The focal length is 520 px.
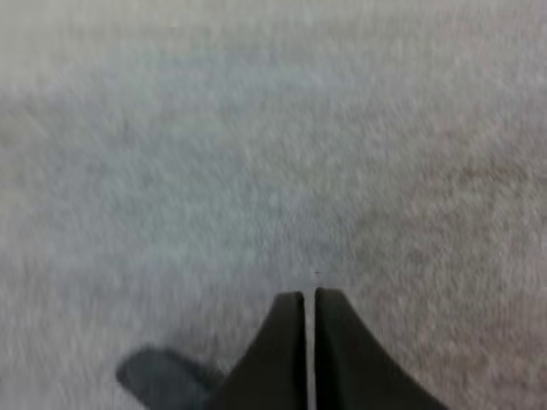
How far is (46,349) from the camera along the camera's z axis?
26.3 cm

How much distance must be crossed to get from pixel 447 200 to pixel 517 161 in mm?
35

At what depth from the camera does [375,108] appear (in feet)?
0.885

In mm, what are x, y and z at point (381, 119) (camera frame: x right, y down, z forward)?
(52, -48, 266)

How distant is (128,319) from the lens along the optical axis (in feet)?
0.844

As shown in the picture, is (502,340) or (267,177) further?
(267,177)

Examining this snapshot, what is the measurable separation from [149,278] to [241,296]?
52 millimetres

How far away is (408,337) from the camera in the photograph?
0.216 meters

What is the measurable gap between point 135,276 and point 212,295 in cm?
4.5

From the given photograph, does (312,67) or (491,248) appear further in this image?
(312,67)

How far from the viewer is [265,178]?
0.270 metres

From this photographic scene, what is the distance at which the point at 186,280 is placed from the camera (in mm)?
257

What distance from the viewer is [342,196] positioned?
0.253m

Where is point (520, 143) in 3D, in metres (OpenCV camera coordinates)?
(0.110, -0.032, 0.239)

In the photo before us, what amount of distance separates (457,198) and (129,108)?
20.2cm

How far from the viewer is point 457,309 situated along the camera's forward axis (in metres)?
0.215

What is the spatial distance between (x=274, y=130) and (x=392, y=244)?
93 mm

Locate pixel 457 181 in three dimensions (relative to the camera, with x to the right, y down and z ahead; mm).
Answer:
(81, -15, 239)

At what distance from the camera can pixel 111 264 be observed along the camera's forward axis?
27.5cm
